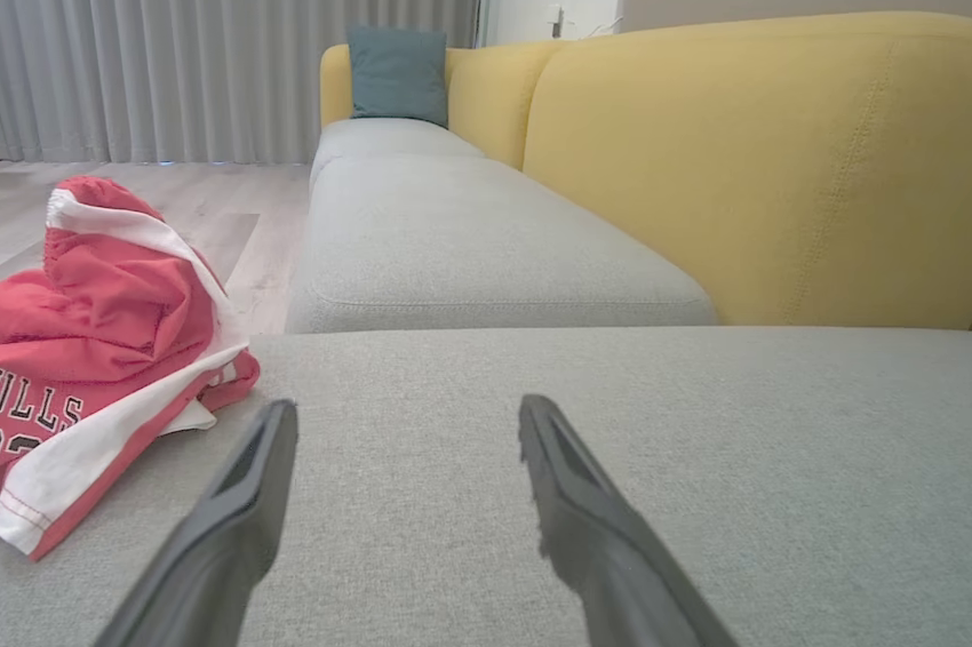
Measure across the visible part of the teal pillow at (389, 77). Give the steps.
Actual span ≈ 42.3 cm
Edge pixels: (352, 77), (443, 77)
Span in the image = 443 - 352 = 91 px
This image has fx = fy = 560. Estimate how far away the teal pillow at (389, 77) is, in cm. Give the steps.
Distance from the camera = focal length × actual span / span in the image = 560 × 42.3 / 91 = 260.3 cm
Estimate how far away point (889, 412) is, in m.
0.379
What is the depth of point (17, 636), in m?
0.226
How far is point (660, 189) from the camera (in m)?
0.925
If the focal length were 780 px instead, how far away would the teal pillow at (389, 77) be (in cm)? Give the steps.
Distance from the camera = focal length × actual span / span in the image = 780 × 42.3 / 91 = 362.6 cm
